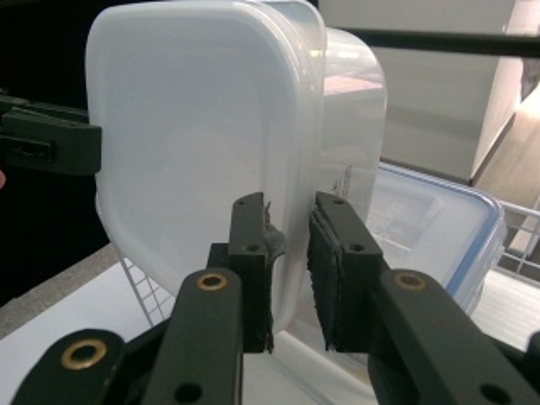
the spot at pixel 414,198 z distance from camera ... 22.8cm
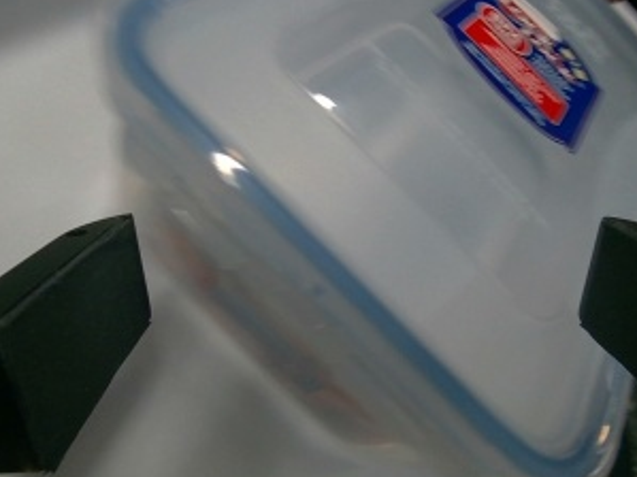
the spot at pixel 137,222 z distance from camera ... 13.3cm
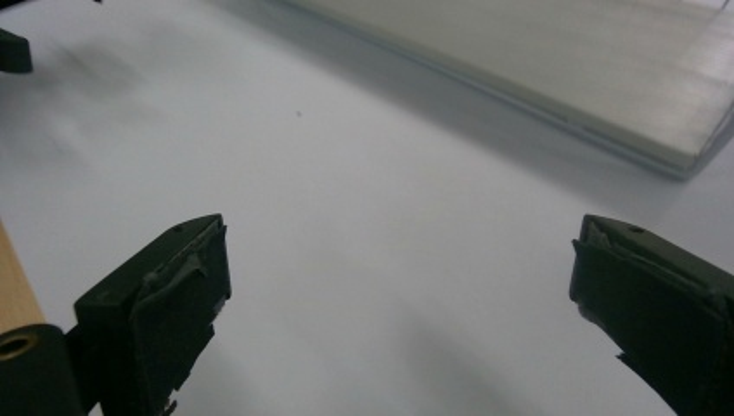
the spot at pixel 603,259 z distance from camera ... 7.9cm
